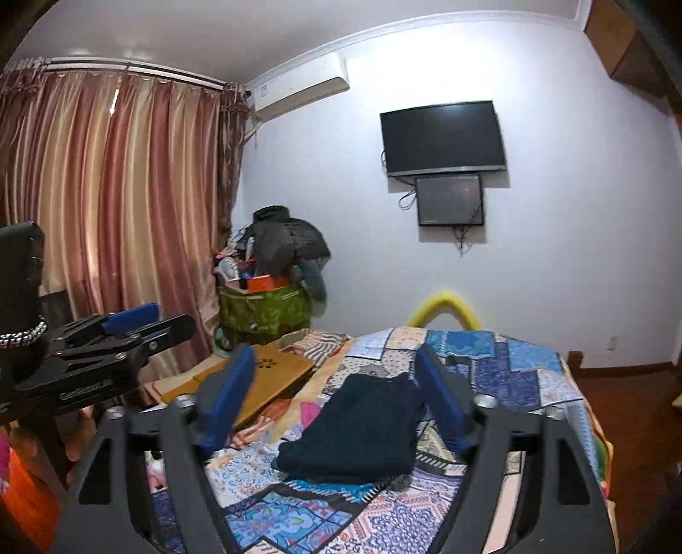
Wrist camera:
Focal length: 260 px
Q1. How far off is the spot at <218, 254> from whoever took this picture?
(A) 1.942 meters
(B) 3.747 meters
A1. A

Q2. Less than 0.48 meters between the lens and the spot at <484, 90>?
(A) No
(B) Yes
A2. A

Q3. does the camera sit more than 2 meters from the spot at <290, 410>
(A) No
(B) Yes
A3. A

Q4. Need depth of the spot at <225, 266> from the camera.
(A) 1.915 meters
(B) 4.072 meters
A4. A

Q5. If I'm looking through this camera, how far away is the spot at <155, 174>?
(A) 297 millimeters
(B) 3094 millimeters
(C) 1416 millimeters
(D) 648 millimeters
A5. C

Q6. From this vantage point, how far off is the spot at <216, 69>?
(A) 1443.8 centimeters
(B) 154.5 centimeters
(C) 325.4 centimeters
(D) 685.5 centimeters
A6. B

